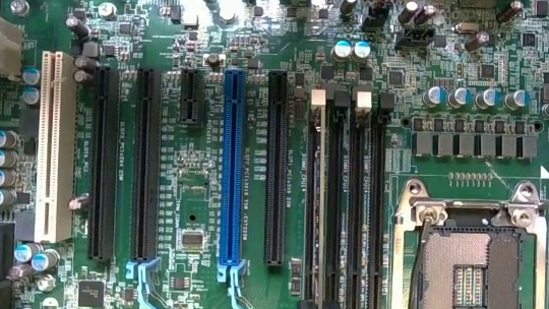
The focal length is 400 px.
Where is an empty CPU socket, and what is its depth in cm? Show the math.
Location: (473, 272)
Edges: (422, 287), (517, 288)
Size in pixels = √((517 - 422)² + (288 - 287)²) = 95 px
Actual size ≈ 4.7 cm
Distance from the camera = focal length × actual size / size in pixels = 400 × 4.7 / 95 = 19.8 cm
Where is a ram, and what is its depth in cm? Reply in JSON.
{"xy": [322, 221], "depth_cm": 19.2}
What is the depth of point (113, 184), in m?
0.191
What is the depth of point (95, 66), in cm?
18.9
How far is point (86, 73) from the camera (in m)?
0.185
